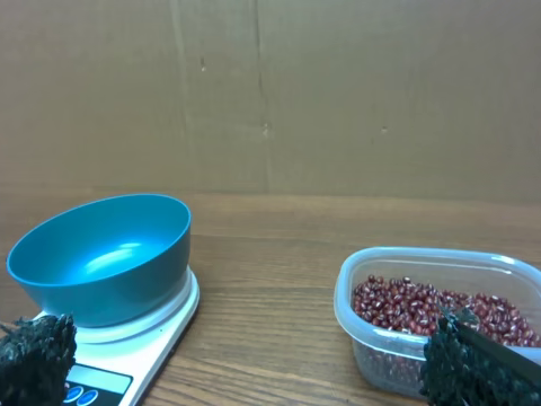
Would moving the gripper 6.7 cm in its pointing direction leave it still before the white scale at (124, 350)? Answer yes or no.
Yes
If the gripper were to line up with the white scale at (124, 350), would it shift left or right?
From what I can see, left.
How far away along the pointing direction is the blue bowl at (98, 263) from the gripper fingertips?
I'd say 27.1 cm.
Could you work out how far sideways the hand has to go to line up with the blue bowl at (98, 263)?
17.8 cm left to line up with the blue bowl at (98, 263).
